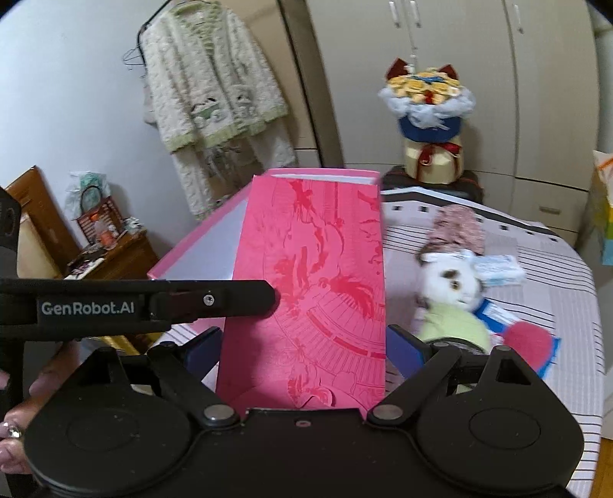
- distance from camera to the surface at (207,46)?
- Roughly 838 mm.
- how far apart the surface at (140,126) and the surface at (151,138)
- It's about 103 mm.
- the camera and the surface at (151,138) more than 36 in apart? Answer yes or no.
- yes
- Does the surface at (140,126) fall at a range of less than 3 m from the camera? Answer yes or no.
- yes
